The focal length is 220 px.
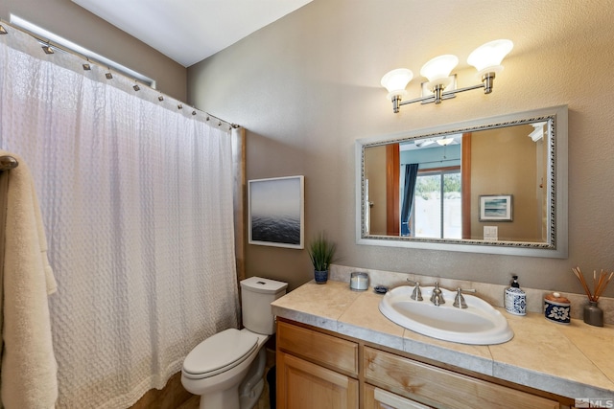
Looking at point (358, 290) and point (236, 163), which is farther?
point (236, 163)

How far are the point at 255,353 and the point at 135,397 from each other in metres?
0.65

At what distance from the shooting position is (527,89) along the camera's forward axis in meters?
1.08

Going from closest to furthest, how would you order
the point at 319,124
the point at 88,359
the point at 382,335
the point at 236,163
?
the point at 382,335
the point at 88,359
the point at 319,124
the point at 236,163

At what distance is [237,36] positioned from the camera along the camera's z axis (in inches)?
79.0

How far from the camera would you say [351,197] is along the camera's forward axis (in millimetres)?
1500

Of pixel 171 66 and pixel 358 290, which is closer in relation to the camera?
pixel 358 290

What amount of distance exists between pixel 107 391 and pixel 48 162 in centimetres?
116

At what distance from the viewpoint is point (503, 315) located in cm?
101

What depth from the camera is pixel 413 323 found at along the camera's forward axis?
3.01 ft

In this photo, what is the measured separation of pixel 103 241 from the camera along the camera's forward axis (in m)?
1.16

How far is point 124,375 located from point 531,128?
8.01 feet

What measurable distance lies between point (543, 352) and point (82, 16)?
3.28 meters

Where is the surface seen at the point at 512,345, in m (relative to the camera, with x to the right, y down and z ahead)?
(0.74, 0.51, 0.80)

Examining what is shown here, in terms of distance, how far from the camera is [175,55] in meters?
2.25

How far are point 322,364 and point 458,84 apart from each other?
160 cm

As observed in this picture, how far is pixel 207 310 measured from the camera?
65.2 inches

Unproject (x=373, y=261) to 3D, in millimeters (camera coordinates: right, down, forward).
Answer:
(425, 367, 1424)

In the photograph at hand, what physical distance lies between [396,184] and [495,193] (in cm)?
48

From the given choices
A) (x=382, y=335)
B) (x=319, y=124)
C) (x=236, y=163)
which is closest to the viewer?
(x=382, y=335)

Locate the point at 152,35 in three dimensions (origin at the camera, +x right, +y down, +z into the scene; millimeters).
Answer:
(-1372, -1496, 1979)

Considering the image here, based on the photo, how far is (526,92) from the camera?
1081mm

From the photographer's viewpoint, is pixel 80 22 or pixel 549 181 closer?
pixel 549 181
